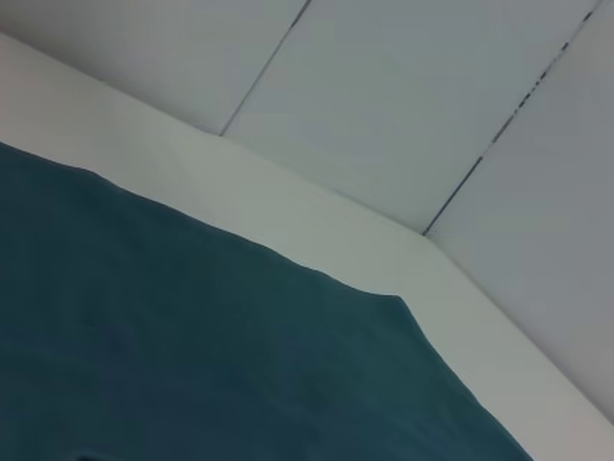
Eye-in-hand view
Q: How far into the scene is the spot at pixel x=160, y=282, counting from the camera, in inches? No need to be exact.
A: 22 in
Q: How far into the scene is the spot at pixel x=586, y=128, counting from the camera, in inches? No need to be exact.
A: 45 in
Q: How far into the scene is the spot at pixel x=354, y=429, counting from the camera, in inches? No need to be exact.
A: 22 in
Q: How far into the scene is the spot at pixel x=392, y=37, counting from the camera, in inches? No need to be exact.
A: 42 in
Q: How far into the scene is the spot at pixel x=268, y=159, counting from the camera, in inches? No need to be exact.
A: 43 in
